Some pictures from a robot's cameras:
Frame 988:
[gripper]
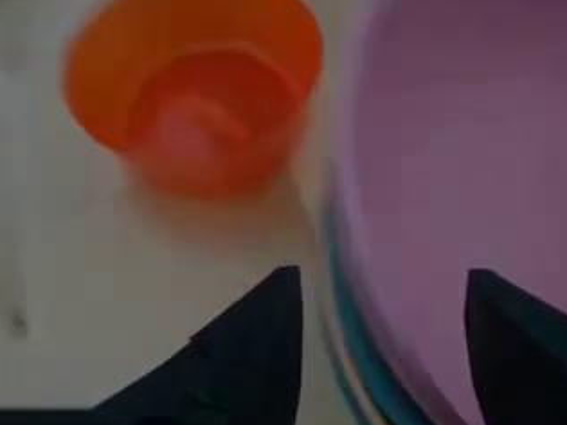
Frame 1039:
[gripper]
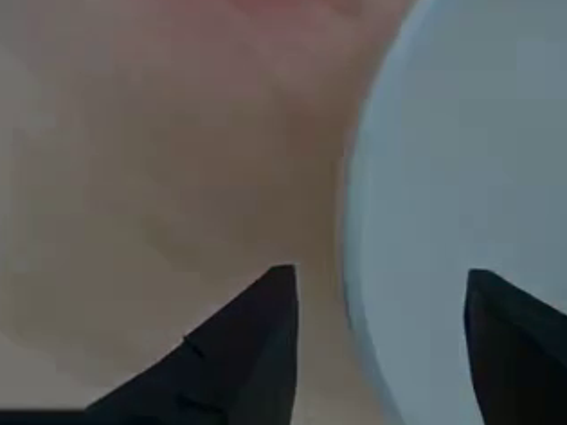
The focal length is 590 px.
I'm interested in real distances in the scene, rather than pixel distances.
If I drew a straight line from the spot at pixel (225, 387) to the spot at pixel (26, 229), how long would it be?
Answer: 0.123m
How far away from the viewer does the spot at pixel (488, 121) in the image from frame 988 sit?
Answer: 0.161m
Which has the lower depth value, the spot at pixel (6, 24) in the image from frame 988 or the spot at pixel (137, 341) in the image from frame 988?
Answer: the spot at pixel (137, 341) in the image from frame 988
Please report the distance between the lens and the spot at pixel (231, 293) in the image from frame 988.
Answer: 0.264m
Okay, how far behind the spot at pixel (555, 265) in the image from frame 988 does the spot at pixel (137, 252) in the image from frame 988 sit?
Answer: 0.120m
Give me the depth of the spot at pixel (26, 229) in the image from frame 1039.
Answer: 0.168m
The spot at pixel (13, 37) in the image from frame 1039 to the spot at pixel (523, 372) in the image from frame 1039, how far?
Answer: 0.151m
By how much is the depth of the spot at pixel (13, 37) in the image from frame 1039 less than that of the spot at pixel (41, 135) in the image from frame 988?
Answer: 0.154m
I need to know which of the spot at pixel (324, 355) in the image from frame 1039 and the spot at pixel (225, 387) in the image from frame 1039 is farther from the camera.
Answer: the spot at pixel (324, 355) in the image from frame 1039
